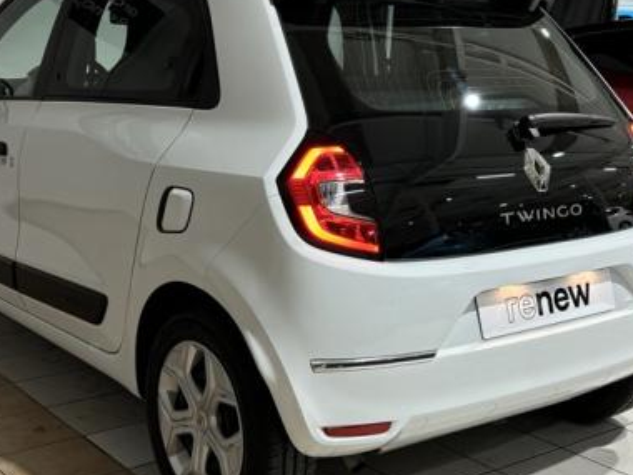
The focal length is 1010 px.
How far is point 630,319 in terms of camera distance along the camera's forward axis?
2.69 meters

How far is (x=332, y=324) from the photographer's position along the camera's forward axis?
2200 mm

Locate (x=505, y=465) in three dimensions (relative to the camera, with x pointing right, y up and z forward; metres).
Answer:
(0.58, -0.70, 3.09)

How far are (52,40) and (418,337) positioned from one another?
1676 millimetres

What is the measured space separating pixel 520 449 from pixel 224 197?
1.44 m

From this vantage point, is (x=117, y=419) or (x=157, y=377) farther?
(x=117, y=419)

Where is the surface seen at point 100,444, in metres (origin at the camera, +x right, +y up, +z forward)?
(-0.69, -0.66, 3.17)

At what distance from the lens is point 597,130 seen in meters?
2.72

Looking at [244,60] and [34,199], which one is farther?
[34,199]

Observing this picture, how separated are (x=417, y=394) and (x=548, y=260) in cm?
49

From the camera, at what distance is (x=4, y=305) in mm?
3494

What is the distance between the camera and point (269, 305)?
2242 millimetres

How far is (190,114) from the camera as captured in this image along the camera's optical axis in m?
2.56

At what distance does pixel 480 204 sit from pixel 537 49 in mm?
691

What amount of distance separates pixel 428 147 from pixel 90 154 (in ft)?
3.36

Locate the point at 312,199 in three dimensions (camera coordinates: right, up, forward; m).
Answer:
(-0.01, 0.08, 2.23)

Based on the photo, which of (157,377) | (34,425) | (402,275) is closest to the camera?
(402,275)

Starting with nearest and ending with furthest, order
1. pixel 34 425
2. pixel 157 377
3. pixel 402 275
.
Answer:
pixel 402 275
pixel 157 377
pixel 34 425

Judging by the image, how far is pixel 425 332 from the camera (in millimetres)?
2280

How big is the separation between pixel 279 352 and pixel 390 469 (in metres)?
0.98

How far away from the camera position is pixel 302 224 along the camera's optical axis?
2.22 meters

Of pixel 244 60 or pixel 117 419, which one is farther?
pixel 117 419

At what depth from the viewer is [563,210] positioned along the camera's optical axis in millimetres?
2546
